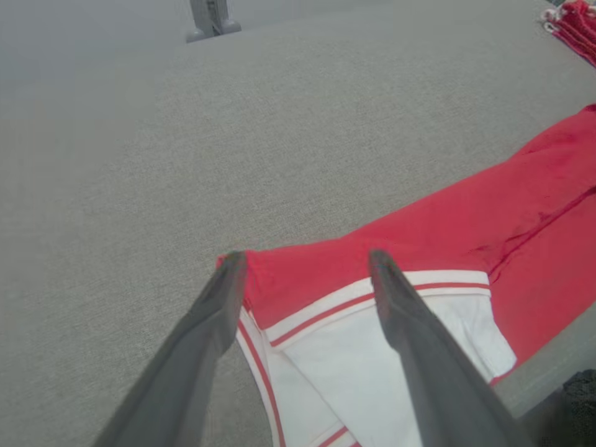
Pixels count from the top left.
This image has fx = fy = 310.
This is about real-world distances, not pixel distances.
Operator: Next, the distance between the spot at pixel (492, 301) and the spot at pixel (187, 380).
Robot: 22.4cm
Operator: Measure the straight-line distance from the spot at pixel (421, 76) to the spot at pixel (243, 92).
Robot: 19.5cm
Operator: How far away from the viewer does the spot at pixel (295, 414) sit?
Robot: 18.7cm
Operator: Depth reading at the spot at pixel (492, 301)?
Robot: 21.5cm
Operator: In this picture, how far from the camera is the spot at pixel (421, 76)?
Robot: 32.6cm
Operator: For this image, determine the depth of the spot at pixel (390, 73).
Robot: 32.7cm
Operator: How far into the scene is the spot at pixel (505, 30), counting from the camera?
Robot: 39.3cm
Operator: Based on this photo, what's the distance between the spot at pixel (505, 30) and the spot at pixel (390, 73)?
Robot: 22.1cm
